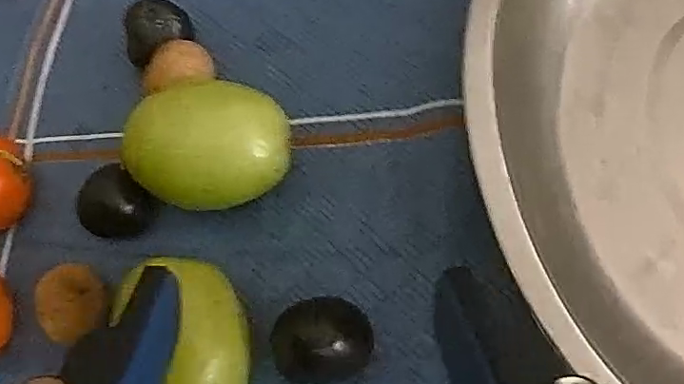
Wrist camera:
If the arm on the image's left takes whichever of the two is further left, which does it take, the green mango at [210, 367] or the dark plum at [322, 340]?
The green mango
For someone standing across from the camera and looking straight back at it, is the green mango at [210, 367] to the left or right of the dark plum at [322, 340]?
Right
